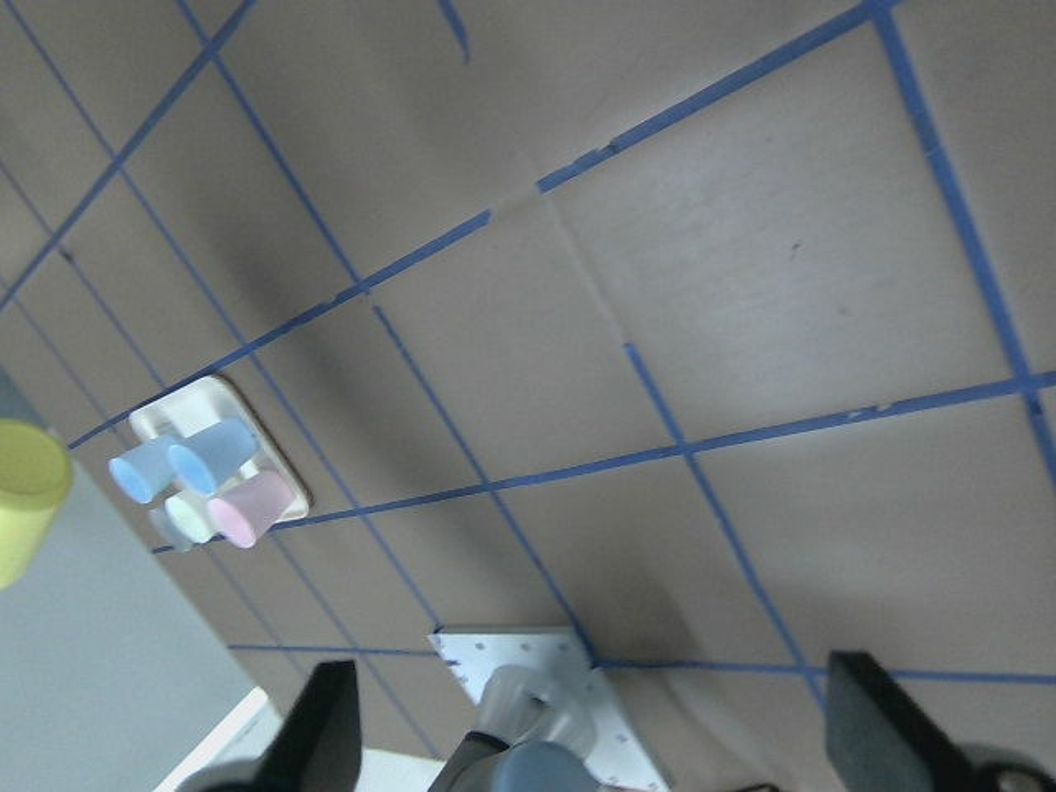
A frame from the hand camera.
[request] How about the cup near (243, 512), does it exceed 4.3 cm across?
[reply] yes
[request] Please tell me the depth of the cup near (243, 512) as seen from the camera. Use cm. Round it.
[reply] 94 cm
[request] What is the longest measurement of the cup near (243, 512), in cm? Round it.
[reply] 10 cm
